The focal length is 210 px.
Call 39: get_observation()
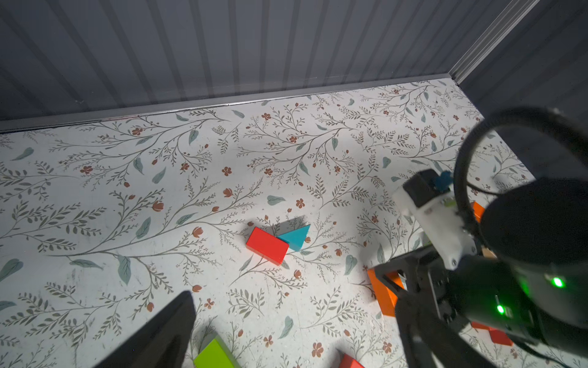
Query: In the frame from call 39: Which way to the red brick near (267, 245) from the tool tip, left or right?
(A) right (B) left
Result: B
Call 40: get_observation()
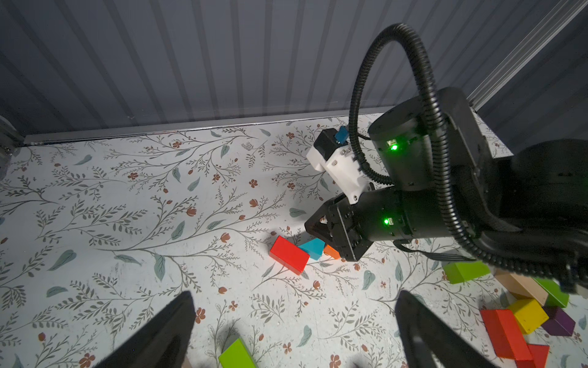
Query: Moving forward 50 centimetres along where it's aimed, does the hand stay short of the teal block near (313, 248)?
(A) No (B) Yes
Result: A
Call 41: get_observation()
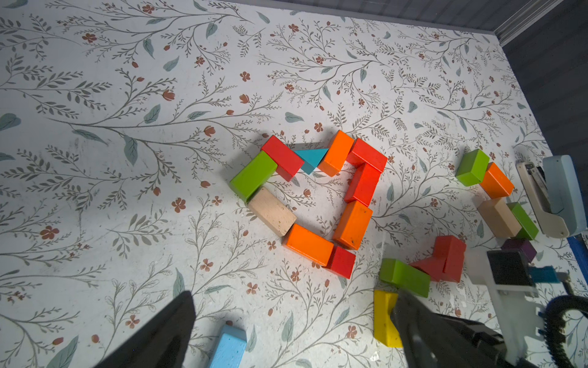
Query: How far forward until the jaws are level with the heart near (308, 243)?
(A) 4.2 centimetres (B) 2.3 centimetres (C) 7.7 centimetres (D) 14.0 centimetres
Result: D
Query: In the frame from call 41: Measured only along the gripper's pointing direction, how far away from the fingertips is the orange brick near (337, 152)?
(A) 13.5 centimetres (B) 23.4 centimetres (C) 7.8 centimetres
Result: B
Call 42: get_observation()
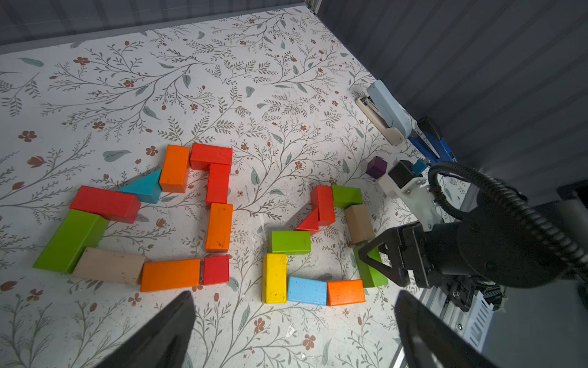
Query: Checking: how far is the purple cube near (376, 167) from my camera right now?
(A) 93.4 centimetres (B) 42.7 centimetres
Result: B
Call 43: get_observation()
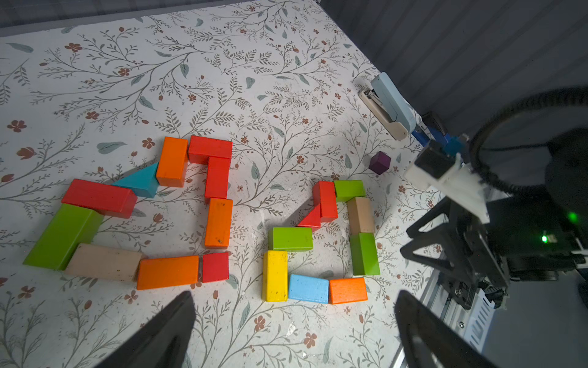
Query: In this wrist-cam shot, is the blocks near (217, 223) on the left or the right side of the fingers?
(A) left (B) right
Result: A
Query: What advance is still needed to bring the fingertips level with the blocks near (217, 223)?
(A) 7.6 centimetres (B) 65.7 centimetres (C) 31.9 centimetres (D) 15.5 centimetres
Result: D
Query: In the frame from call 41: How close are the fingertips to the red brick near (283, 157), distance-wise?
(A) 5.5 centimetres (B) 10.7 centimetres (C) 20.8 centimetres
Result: C
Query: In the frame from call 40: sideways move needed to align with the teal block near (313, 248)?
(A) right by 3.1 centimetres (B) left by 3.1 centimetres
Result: A
